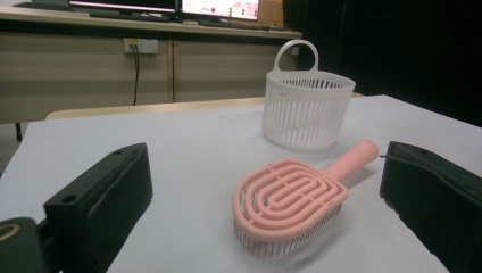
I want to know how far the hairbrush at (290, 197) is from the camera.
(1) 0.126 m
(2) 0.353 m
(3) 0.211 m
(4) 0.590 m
3
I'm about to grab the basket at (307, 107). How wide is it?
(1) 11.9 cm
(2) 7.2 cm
1
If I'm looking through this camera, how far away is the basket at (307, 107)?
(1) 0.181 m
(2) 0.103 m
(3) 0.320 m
3
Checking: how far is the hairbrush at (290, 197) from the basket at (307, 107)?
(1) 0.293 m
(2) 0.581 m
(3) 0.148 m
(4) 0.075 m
3
